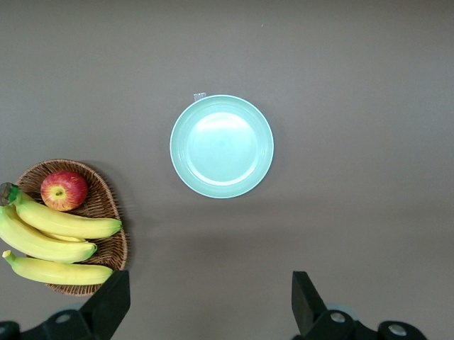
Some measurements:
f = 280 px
If you faced the camera, which of your ears, left or right, would be nearer to the red apple?
right

Is the red apple closer to the image's right edge than to its left edge?
no

